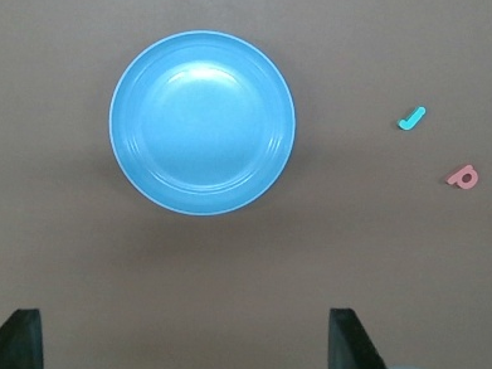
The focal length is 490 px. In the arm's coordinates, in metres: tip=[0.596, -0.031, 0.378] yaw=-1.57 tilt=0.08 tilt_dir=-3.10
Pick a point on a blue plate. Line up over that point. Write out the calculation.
Blue plate: at (201, 105)
Going straight down, the gripper lands at: (207, 134)
Gap right in the picture ≈ -0.006 m
Gap up in the picture ≈ 0.033 m
Picture right, in the arm's axes = (cos(yaw), sin(yaw)) = (cos(-1.57), sin(-1.57)) = (0.001, -1.000)
Picture up, in the arm's axes = (-sin(yaw), cos(yaw)) = (1.000, 0.001)
Move = gap right · picture right + gap up · picture up = -0.006 · (0.001, -1.000) + 0.033 · (1.000, 0.001) = (0.033, 0.006) m
Goal = tip + move = (0.596, -0.031) + (0.033, 0.006) = (0.629, -0.025) m
Length of the move = √(0.033² + 0.006²) = 0.034 m
Lined up before the move (within 0.02 m)? 0.034 ≥ 0.02, so no
